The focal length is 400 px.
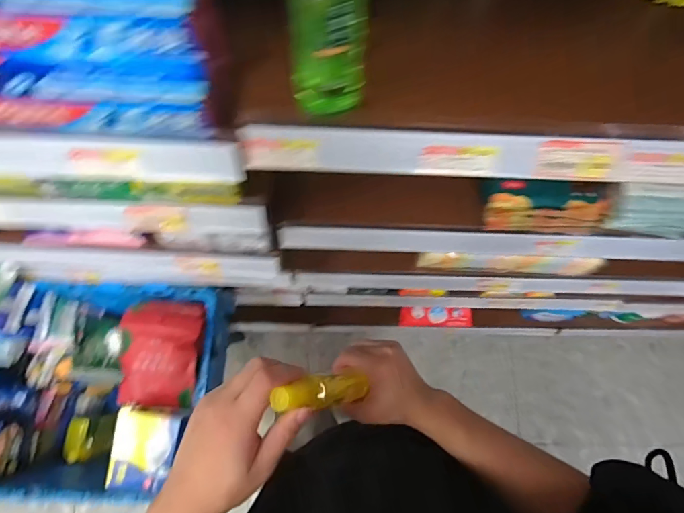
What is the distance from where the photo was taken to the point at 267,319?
1503 millimetres

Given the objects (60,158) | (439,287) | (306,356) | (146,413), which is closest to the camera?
(60,158)

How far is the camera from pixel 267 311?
1.523 m

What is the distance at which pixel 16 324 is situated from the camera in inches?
32.46

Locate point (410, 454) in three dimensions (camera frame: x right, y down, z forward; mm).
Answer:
(80, 231, 465)

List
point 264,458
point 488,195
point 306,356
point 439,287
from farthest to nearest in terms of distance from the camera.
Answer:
point 306,356, point 439,287, point 488,195, point 264,458

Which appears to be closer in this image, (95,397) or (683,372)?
(95,397)

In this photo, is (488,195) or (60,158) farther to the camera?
(488,195)

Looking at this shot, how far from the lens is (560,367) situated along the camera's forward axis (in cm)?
161.7

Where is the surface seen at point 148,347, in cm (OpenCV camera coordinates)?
(-37.8, 17.8, 77.9)

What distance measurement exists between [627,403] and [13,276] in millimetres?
2048

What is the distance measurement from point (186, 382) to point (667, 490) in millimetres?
776

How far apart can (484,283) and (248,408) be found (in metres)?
0.701

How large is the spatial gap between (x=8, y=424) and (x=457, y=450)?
2.873 ft

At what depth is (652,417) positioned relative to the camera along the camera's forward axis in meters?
1.628

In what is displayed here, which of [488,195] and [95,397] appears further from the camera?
[95,397]

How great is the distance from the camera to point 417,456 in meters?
0.463

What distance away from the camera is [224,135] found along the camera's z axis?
0.347 metres

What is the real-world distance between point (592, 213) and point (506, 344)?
1.105 m

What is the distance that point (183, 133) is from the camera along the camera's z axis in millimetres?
351

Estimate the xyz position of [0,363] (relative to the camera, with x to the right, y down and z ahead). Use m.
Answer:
(-0.777, 0.244, 0.905)

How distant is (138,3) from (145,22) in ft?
0.049

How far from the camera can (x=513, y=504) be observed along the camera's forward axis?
41.8 cm
